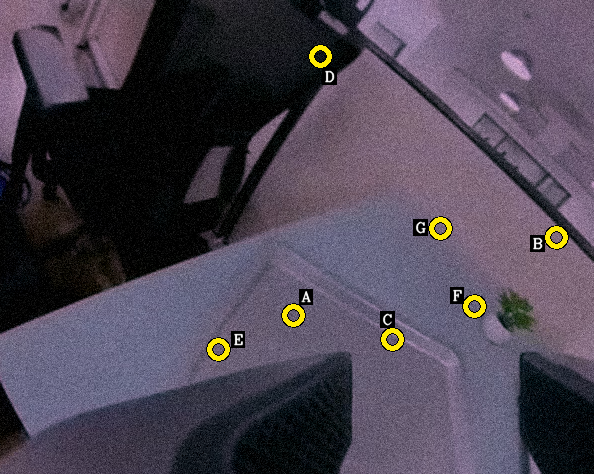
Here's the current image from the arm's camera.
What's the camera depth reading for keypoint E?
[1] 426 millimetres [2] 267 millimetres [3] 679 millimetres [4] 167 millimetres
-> 2
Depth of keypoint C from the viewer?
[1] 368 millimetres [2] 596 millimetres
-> 1
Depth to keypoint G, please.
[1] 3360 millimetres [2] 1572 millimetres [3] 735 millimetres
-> 3
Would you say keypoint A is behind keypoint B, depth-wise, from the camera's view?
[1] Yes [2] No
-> 2
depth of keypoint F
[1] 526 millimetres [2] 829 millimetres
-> 1
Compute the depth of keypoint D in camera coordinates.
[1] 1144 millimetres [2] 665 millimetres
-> 2
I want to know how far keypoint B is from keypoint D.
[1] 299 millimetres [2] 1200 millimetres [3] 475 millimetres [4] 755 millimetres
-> 4
